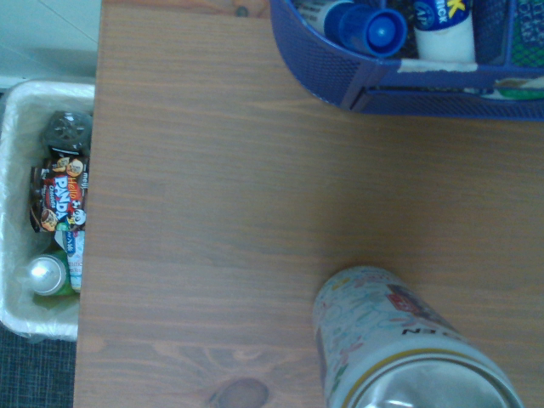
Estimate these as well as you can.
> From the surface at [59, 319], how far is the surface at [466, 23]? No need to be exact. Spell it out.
Twenty-five inches.
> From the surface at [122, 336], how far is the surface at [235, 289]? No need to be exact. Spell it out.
Three inches.
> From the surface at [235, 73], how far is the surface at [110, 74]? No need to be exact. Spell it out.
Three inches.
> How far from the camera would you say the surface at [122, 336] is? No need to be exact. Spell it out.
Eleven inches.
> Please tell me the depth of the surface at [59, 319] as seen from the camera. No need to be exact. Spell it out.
Twenty-seven inches.
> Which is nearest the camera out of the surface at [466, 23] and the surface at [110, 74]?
The surface at [466, 23].
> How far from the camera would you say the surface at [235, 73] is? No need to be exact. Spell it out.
Eleven inches.
